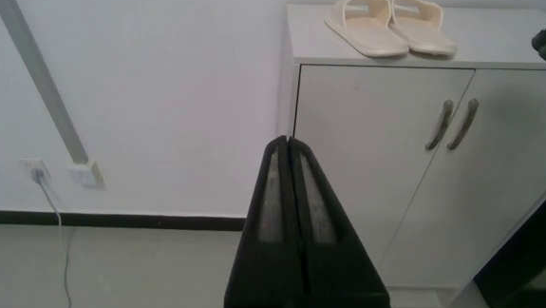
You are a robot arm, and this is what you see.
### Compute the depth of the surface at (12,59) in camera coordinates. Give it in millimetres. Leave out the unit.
587

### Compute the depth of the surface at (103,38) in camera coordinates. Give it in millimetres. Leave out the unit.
573

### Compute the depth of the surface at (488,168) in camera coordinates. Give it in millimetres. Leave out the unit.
492

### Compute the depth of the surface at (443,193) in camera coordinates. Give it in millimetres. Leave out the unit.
522

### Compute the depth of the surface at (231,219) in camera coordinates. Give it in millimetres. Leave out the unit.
900

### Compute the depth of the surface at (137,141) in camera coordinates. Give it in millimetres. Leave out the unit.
720

